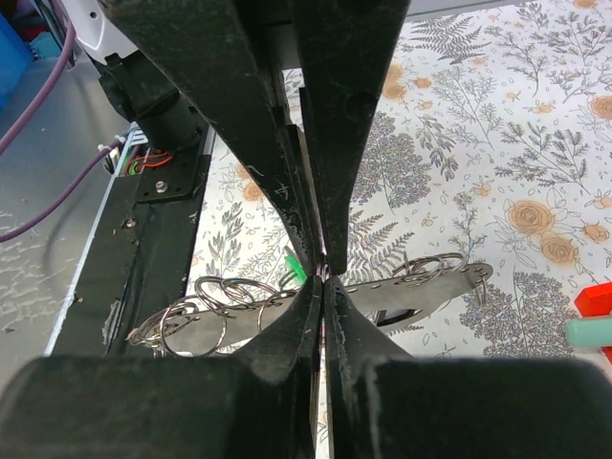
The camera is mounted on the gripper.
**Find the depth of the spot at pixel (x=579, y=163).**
Roughly 0.402 m.

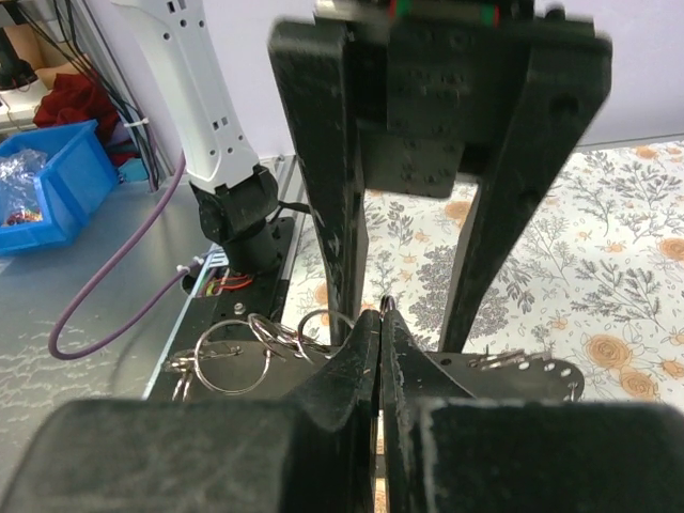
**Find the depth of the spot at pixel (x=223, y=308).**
Roughly 0.567 m.

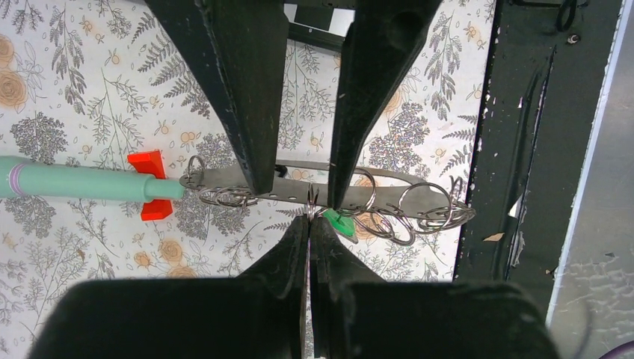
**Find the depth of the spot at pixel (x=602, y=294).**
Roughly 0.394 m.

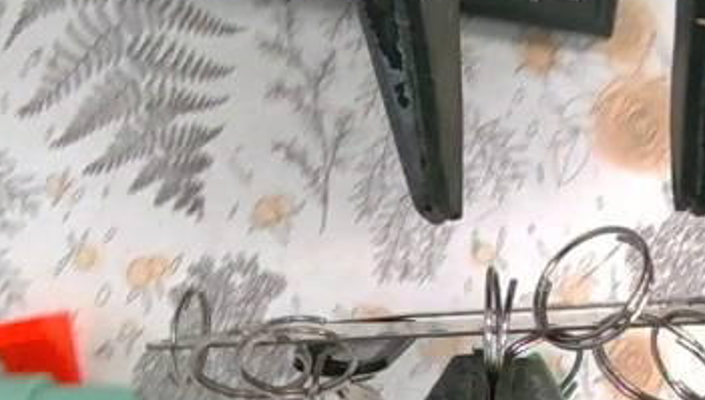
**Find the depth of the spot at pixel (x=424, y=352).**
Roughly 0.368 m.

